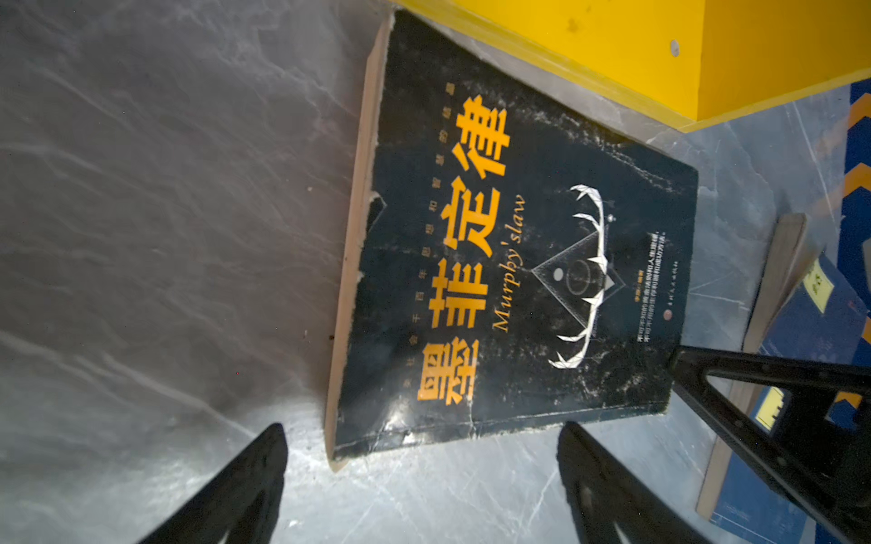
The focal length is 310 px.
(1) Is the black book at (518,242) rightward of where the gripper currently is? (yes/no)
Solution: Yes.
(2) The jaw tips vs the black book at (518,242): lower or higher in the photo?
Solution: Lower.
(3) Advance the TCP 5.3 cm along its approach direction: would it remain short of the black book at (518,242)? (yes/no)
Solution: Yes.
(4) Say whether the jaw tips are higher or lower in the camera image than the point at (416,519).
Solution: Higher.
